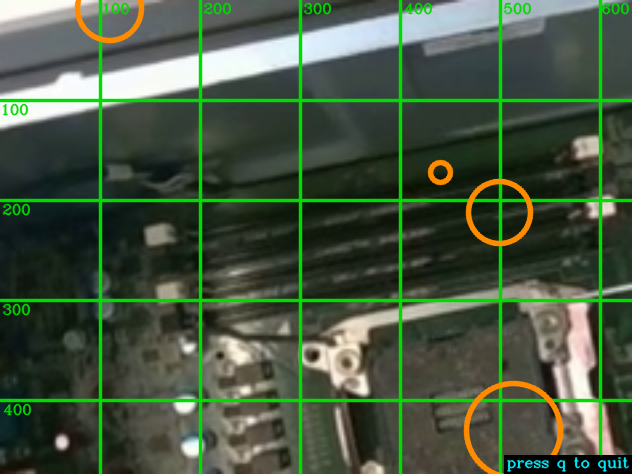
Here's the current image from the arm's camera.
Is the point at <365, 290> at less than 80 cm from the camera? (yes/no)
yes
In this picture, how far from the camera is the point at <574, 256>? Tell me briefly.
32.5 cm or so.
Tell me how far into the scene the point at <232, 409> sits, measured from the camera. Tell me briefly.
Depth: 34.1 cm.
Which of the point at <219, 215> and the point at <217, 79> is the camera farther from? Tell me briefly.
The point at <219, 215>.
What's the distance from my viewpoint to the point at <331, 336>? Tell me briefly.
Approximately 33.7 cm.
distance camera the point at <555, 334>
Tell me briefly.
Maybe 31.8 cm.
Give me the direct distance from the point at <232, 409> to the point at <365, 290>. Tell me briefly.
~6.2 cm
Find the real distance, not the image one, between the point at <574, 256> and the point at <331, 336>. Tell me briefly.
8.8 cm or so.
